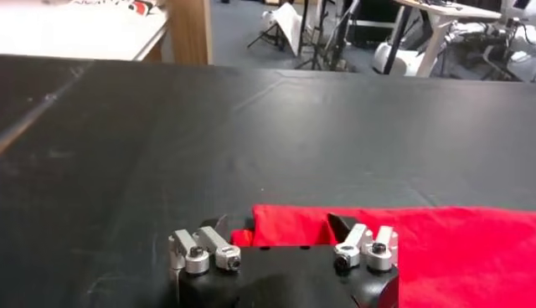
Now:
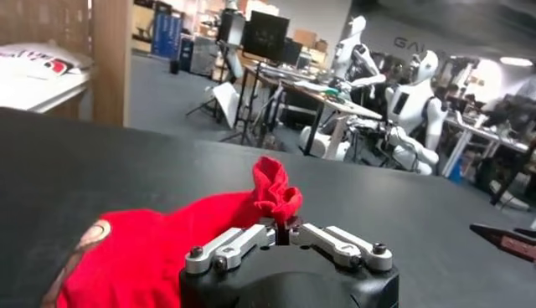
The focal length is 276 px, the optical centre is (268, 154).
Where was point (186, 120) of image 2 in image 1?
[248, 52]
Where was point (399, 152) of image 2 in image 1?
[518, 61]
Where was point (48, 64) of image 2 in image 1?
[131, 7]
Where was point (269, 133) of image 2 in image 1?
[340, 57]
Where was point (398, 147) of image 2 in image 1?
[519, 54]
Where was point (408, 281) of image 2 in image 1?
out of view
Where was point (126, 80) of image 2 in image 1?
[206, 13]
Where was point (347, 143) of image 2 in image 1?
[437, 57]
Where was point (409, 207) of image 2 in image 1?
out of view
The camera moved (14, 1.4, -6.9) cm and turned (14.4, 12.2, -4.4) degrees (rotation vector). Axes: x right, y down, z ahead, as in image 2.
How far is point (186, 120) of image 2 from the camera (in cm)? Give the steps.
Match in image 1: (248, 52)
Lens distortion: small
Corrected for the turn = (248, 52) rotated by (-14.4, -12.2, 4.4) degrees = (195, 120)
Shift in x = 195 - 186 = 9 px, too small to triangulate
Depth by eye ≈ 324.2 cm
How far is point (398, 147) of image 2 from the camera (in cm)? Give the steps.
Match in image 1: (519, 54)
Lens distortion: small
Corrected for the turn = (519, 54) rotated by (-14.4, -12.2, 4.4) degrees = (423, 150)
Shift in x = 423 - 398 = 25 px
Pixels from centre = 423 - 268 = 155 px
Depth = (focal length × move right - pixels from centre × move ahead) / shift = (276 × 14 - 155 × (-6.9)) / 25 = (3864 - (-1069.5)) / 25 = 4933.5 / 25 = 197.3 cm
